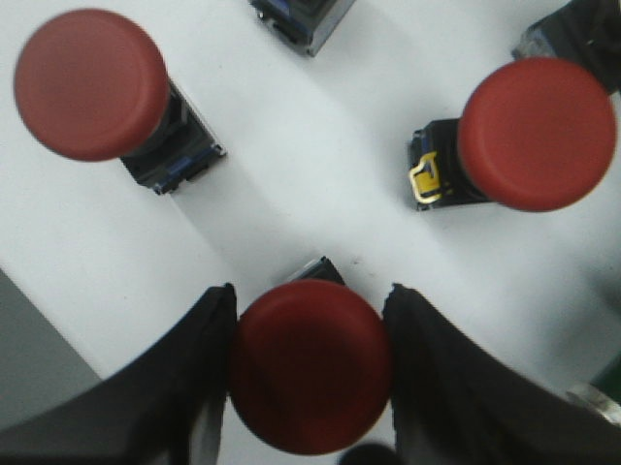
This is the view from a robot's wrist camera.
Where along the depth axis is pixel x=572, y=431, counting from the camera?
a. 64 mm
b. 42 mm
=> a.
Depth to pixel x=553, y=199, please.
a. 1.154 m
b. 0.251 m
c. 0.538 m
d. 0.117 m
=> d.
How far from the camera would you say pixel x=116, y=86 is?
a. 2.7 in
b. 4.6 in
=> b.
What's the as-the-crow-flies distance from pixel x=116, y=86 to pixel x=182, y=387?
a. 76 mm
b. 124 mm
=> a.
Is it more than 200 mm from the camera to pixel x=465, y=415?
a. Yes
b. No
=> b.
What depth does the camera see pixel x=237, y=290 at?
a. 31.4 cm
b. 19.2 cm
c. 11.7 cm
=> b.
